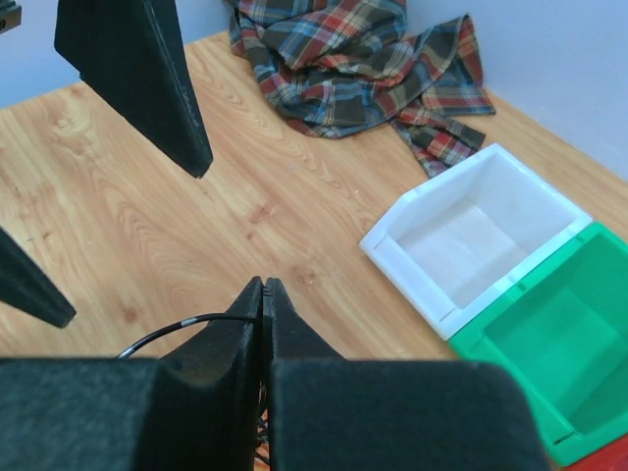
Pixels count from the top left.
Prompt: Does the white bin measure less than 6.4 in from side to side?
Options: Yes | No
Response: Yes

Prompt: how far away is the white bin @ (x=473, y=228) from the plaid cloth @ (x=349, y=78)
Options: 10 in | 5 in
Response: 10 in

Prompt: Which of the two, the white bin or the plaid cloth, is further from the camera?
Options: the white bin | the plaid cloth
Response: the plaid cloth

